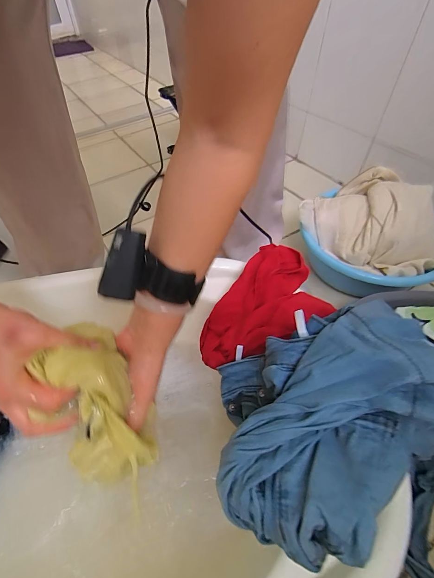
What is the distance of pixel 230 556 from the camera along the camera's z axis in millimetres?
345

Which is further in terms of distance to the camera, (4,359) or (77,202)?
(77,202)

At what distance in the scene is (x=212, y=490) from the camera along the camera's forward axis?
0.393 metres

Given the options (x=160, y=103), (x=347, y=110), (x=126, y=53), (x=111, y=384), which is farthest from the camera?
(x=126, y=53)

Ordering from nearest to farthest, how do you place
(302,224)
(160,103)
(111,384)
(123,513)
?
1. (111,384)
2. (123,513)
3. (302,224)
4. (160,103)

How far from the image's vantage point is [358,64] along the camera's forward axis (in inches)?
32.23

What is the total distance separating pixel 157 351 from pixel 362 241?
1.550ft

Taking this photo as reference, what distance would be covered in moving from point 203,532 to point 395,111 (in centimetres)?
96.0

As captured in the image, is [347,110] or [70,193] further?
[347,110]

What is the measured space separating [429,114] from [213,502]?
908mm

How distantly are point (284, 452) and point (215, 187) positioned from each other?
0.748ft

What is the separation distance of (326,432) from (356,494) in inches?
1.77

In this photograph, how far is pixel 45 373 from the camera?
0.243 meters

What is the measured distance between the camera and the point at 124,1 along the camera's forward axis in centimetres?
173.3

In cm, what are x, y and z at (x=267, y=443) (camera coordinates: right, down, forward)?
(4.1, 12.8, 24.1)

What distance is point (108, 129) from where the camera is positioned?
132.7 cm

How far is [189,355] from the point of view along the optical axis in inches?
19.70

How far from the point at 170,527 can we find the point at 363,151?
0.973m

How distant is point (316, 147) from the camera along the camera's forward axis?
99.8cm

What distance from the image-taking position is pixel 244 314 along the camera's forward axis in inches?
15.79

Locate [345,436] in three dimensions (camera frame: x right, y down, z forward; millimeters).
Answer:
(102, 118, 239)

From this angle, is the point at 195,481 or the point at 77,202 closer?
the point at 195,481

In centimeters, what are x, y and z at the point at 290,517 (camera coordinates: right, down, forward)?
(5.3, 16.5, 21.1)
